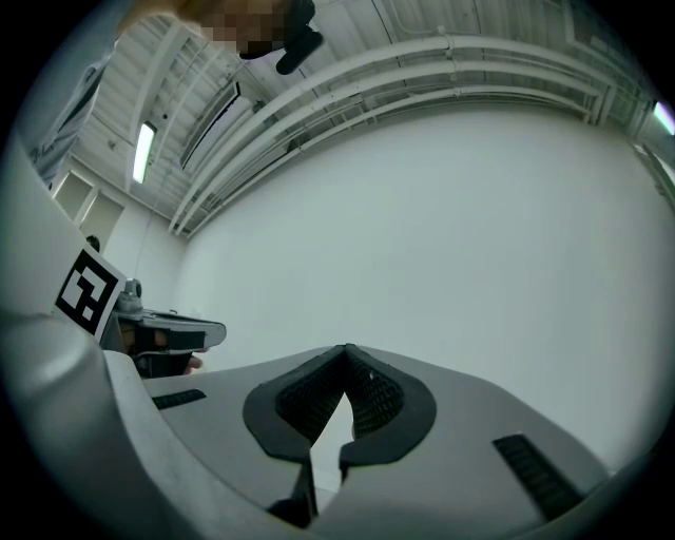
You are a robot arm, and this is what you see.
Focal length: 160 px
Q1. Given pixel x=267, y=206 and pixel x=437, y=139, return the one closer to the camera.
A1. pixel x=437, y=139

Q2. Need depth of pixel x=222, y=157 from the camera.
A2. 1067 mm

Q3. Report the depth difference of pixel x=265, y=207 with respect to pixel x=235, y=277.
A3. 174 mm

